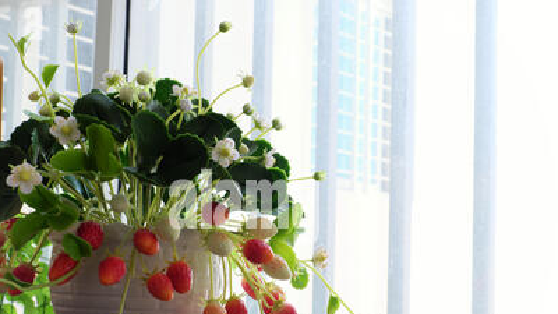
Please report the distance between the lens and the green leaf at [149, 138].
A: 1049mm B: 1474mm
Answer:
A: 1049mm
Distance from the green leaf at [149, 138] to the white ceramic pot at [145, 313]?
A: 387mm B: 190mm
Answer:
B: 190mm
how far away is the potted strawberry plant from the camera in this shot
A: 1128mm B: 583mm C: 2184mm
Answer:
A: 1128mm
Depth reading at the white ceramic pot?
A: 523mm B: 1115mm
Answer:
B: 1115mm
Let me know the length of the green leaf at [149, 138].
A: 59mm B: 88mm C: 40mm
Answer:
A: 59mm
